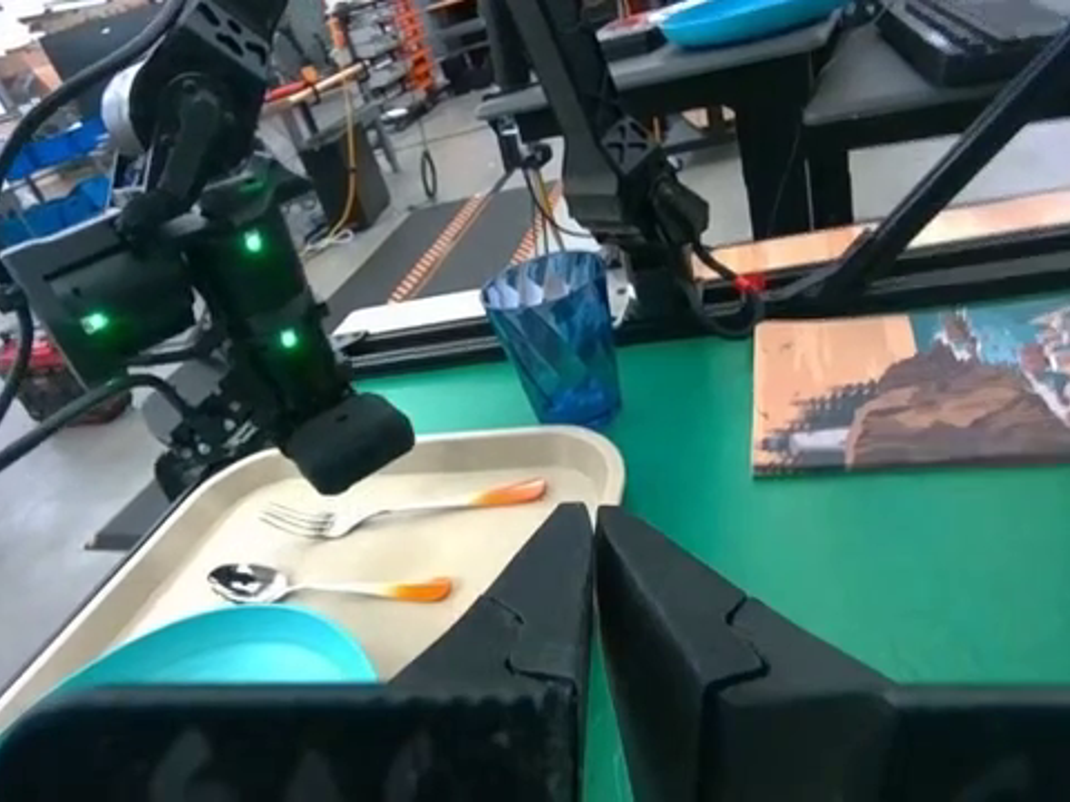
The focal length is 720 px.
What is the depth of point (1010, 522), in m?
0.358
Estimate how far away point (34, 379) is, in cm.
320.5
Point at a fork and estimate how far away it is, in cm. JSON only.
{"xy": [310, 524], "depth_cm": 52.9}
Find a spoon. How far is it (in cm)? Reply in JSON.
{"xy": [250, 582], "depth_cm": 49.0}
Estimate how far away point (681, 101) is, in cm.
88.3
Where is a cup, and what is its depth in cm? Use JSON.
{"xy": [562, 368], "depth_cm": 50.7}
